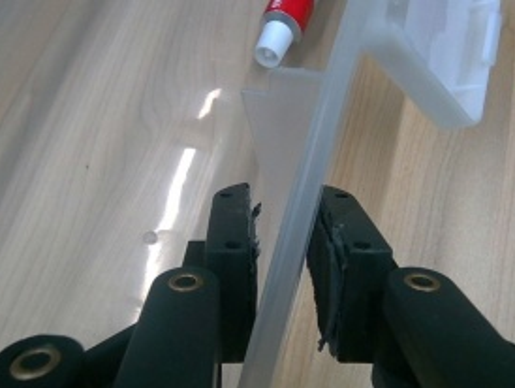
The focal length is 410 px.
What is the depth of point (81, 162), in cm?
20.0
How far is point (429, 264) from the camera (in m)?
0.162
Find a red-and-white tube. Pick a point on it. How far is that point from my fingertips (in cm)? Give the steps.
Where the fingertips would meet: pixel (289, 249), depth ~ 11.2 cm
Red-and-white tube: pixel (288, 31), depth ~ 18.8 cm
Forward = object depth - fingertip depth = 18.8 - 11.2 = 7.6 cm
Right of the fingertips ~ 0.7 cm
Down from the fingertips ~ -9.7 cm
Distance = sqrt(forward**2 + right**2 + down**2) = sqrt(7.6**2 + 0.7**2 + (-9.7)**2) = 12.3 cm
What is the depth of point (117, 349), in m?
0.067
